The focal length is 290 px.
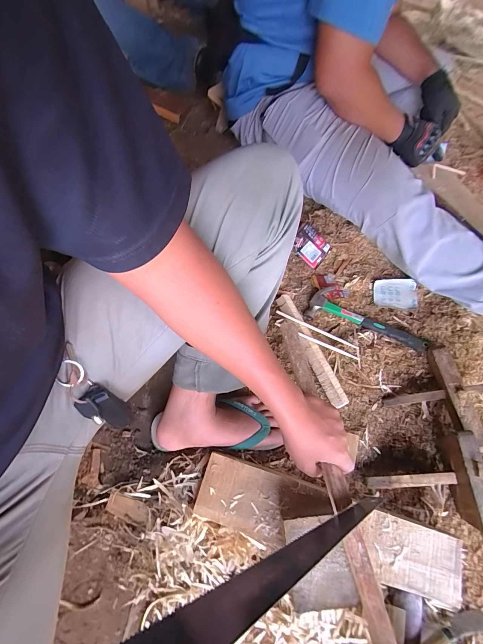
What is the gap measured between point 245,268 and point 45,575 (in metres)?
0.40

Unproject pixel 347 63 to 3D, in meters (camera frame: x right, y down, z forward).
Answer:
(0.208, -0.506, 0.577)

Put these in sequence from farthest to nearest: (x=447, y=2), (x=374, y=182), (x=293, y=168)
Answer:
(x=447, y=2) > (x=374, y=182) > (x=293, y=168)

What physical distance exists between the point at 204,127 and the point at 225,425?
99.5 cm

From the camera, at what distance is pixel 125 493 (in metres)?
0.50

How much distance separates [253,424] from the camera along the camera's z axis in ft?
1.77

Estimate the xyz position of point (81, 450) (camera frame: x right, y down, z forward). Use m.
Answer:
(-0.200, 0.161, 0.368)

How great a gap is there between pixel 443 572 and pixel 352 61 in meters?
0.89

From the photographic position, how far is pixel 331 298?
2.285 feet

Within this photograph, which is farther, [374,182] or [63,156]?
[374,182]

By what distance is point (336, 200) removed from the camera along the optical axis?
65.9 cm

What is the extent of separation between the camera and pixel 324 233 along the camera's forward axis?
0.79m

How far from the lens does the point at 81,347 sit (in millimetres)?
344

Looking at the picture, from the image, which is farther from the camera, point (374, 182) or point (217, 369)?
point (374, 182)

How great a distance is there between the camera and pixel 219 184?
34.9 cm

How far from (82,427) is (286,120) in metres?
0.75

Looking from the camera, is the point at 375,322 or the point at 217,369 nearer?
the point at 217,369

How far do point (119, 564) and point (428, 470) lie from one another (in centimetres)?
55.4

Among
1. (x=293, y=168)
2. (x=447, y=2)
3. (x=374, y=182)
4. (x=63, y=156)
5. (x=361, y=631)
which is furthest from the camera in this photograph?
(x=447, y=2)

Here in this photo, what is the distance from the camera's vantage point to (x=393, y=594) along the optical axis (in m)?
0.44

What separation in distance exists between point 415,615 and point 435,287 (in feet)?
1.94

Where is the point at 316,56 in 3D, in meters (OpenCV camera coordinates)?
(0.161, -0.572, 0.634)

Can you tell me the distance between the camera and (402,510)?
51.0cm
